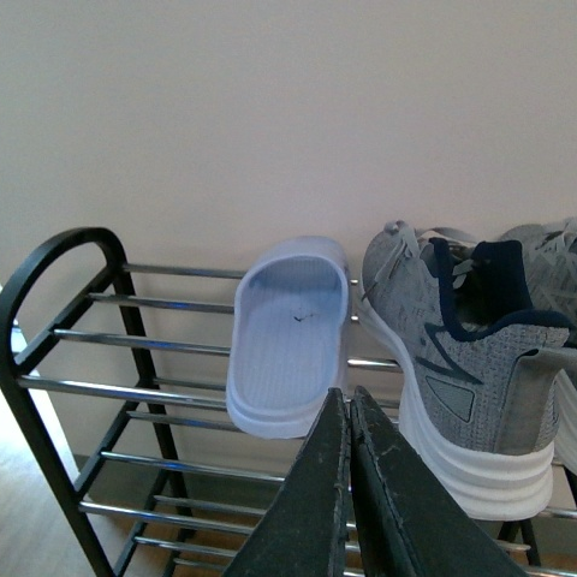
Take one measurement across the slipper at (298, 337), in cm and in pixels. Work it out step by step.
Real span ≈ 8.9 cm
Edges: (232, 335), (346, 340)
Apparent span = √((346 - 232)² + (340 - 335)²) = 114 px
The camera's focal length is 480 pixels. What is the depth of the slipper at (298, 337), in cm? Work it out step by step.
Depth = focal length · real span / apparent span = 480 · 8.9 / 114 = 37.5 cm
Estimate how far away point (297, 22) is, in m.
0.405
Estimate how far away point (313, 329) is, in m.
0.386
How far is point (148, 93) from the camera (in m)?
0.450
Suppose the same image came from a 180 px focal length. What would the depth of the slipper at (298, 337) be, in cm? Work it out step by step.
Depth = focal length · real span / apparent span = 180 · 8.9 / 114 = 14.1 cm
